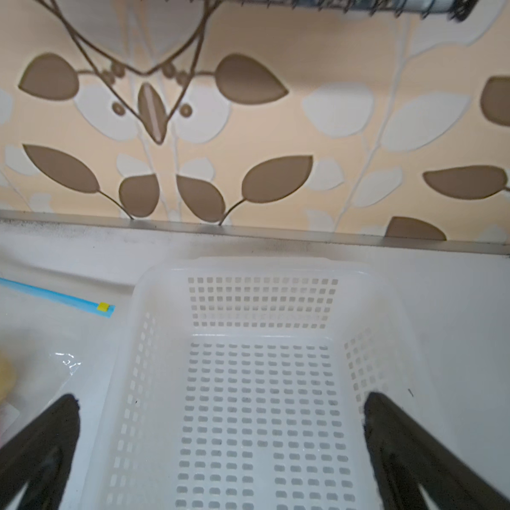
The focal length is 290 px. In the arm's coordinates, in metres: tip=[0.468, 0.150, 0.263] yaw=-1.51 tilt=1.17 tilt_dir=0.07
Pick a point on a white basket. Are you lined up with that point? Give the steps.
White basket: at (261, 347)
Going straight down, the gripper lands at: (225, 474)
Offset right in the picture ≈ 0.047 m
Offset up in the picture ≈ 0.117 m
Picture right, in the arm's axes = (cos(yaw), sin(yaw)) = (cos(-1.51), sin(-1.51)) = (0.061, -0.998)
Picture up, in the arm's axes = (-sin(yaw), cos(yaw)) = (0.998, 0.061)
Move = offset right × picture right + offset up × picture up = 0.047 × (0.061, -0.998) + 0.117 × (0.998, 0.061) = (0.120, -0.040) m
Target = tip + move = (0.468, 0.150) + (0.120, -0.040) = (0.588, 0.110) m
Distance to move = √(0.120² + (-0.040)²) = 0.126 m
Lined up (within 0.02 m)? 0.126 ≥ 0.02, so no
